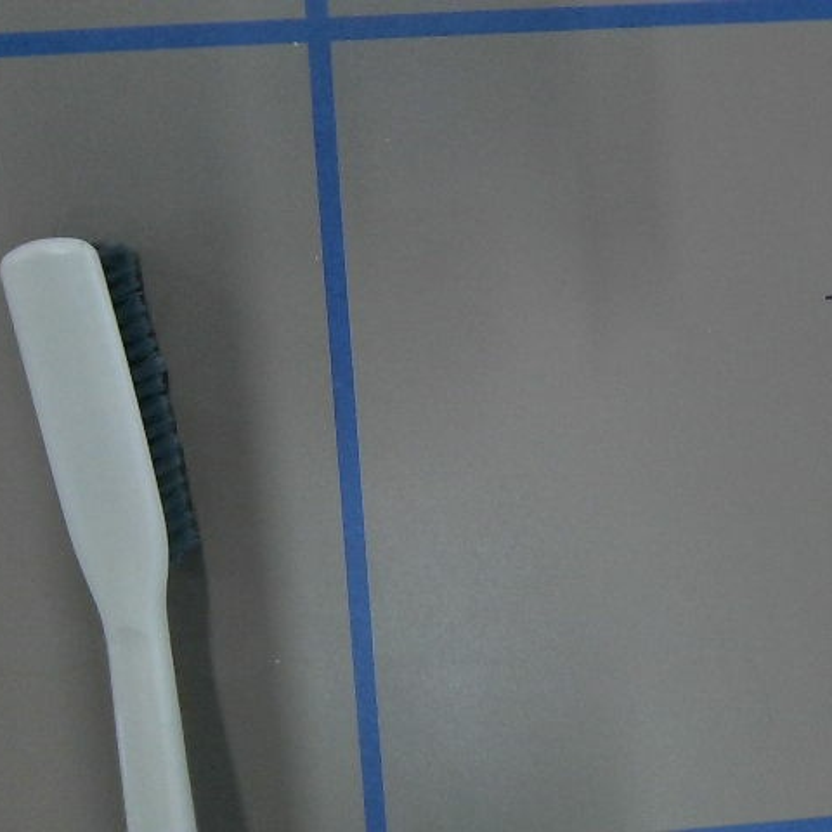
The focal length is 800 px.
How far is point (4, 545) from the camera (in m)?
0.372
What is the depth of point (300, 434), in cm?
37.3
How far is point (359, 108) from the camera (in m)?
0.359
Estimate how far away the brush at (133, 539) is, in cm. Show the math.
Real size: about 22.6 cm
Endpoints: (64, 237), (190, 788)
Apparent size = sqrt((190 - 64)^2 + (788 - 237)^2) = 565 px
Distance = focal length * real size / apparent size = 800 * 22.6 / 565 = 32.0 cm
